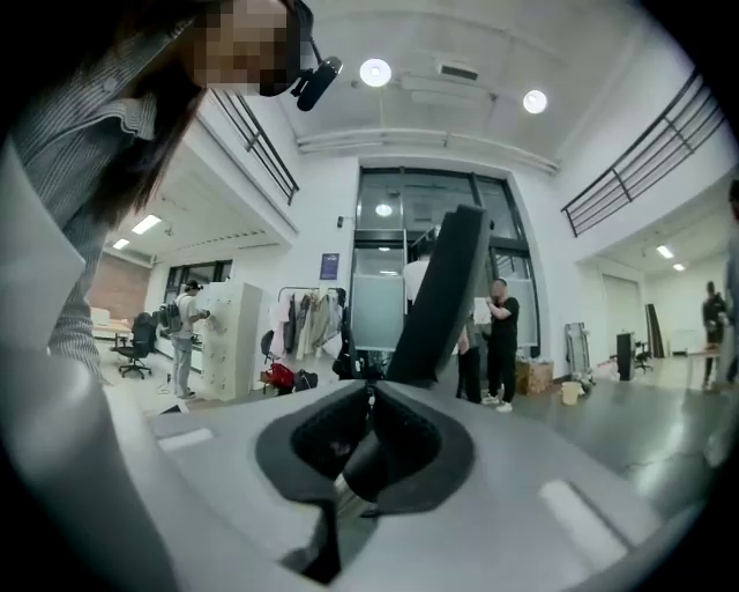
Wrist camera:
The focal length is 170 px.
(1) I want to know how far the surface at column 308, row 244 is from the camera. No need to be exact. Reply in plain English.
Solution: The camera is separated from the surface at column 308, row 244 by 293 cm.
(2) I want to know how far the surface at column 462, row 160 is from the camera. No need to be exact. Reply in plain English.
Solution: The camera is separated from the surface at column 462, row 160 by 301 cm.
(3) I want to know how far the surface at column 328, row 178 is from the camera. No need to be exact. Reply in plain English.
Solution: The camera is separated from the surface at column 328, row 178 by 323 cm.
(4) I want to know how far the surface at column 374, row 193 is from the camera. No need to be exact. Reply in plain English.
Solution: The camera is separated from the surface at column 374, row 193 by 348 cm.
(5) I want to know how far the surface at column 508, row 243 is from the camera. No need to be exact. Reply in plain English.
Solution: The camera is separated from the surface at column 508, row 243 by 290 cm.
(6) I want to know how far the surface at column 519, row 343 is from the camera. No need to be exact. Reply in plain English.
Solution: The camera is separated from the surface at column 519, row 343 by 261 cm.
